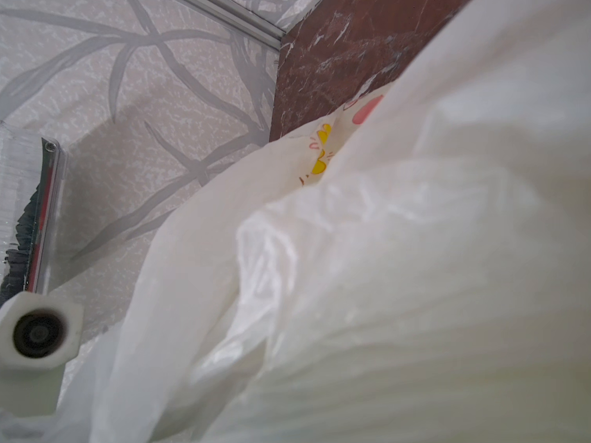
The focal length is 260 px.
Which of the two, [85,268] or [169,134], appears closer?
[85,268]

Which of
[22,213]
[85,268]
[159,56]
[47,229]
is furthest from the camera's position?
[159,56]

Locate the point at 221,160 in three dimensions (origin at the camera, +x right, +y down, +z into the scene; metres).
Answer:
(-0.158, -0.118, 0.546)

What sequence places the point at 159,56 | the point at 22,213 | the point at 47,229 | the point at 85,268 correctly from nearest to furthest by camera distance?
the point at 47,229 < the point at 22,213 < the point at 85,268 < the point at 159,56

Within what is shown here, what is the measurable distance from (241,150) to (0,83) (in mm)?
377

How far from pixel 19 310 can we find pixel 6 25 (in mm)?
480

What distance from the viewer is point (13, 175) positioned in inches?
14.50

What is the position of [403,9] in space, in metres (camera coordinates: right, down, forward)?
(0.117, -0.215, 0.301)

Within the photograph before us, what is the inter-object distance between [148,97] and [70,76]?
0.112 meters

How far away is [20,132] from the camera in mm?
372

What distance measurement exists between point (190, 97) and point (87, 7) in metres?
0.188

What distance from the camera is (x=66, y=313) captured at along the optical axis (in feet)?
0.440

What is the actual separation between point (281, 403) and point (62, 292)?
515mm

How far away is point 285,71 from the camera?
0.510 m

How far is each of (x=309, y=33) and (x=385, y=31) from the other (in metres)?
0.184

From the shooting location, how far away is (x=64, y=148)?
1.322 ft

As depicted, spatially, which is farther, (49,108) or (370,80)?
(49,108)

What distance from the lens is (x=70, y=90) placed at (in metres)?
0.404

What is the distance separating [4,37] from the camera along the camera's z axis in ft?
1.178

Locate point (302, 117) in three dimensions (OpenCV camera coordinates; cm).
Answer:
(1.0, -16.1, 44.3)

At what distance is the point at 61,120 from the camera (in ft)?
1.312

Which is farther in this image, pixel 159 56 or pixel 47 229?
pixel 159 56

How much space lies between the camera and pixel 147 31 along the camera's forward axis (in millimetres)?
457
